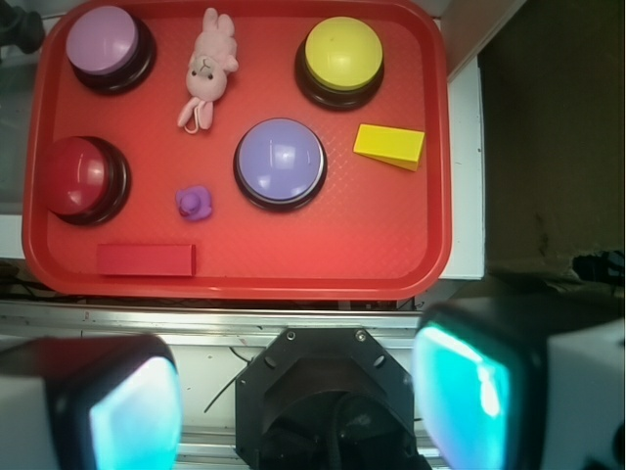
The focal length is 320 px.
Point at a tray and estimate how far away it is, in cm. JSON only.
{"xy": [370, 240], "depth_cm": 30.3}
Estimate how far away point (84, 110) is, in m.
0.303
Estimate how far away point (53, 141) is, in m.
0.301
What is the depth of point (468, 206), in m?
0.320
